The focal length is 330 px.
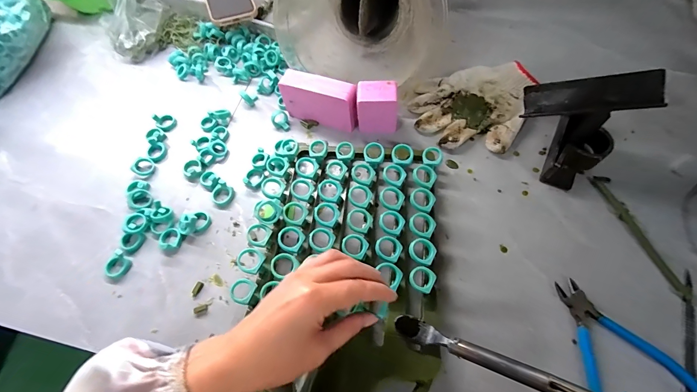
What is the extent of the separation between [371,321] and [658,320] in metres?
0.313

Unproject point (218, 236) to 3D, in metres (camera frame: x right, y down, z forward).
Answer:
(-0.170, 0.053, 0.430)

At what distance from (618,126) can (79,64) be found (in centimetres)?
91.9

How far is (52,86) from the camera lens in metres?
0.588

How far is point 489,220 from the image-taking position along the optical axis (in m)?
0.411

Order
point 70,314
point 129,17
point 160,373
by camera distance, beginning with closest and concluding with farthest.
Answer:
point 160,373 → point 70,314 → point 129,17

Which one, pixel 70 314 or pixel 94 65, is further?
pixel 94 65

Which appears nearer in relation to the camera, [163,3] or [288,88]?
[288,88]

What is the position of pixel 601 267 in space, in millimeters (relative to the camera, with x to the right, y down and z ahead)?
(290, 81, 370)

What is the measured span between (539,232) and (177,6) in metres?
0.733

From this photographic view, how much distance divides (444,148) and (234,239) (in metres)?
0.312

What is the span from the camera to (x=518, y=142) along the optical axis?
0.463 m

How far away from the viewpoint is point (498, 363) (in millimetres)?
259

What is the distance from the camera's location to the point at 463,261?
38.8cm

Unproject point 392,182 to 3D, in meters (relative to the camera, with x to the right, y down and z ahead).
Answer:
(0.056, -0.017, 0.412)

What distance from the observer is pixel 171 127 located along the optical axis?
0.522 meters

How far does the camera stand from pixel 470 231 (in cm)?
40.6

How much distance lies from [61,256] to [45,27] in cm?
50.8

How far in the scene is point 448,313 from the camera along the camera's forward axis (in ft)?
1.198

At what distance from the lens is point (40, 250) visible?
17.37 inches

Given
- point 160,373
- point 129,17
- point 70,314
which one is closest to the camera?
point 160,373

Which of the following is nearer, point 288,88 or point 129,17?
point 288,88

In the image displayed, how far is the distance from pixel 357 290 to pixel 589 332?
261mm
